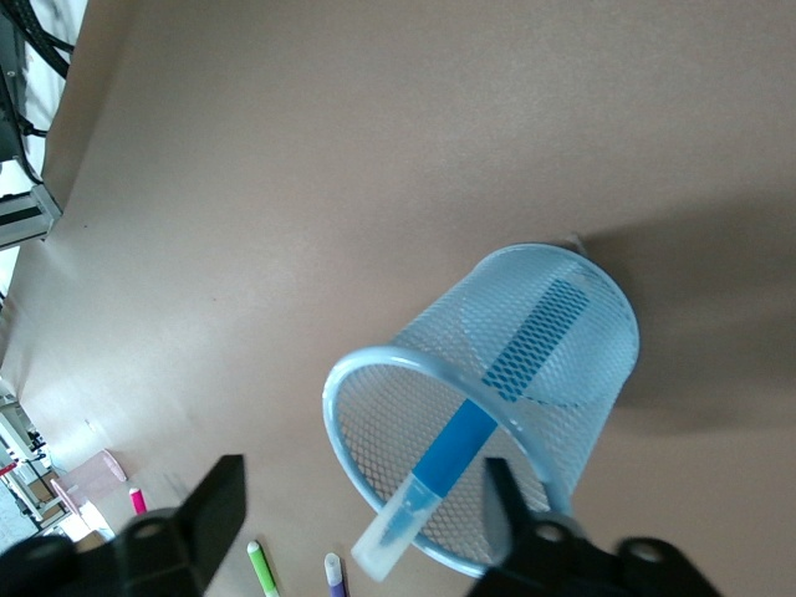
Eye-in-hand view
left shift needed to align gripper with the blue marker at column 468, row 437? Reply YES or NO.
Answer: NO
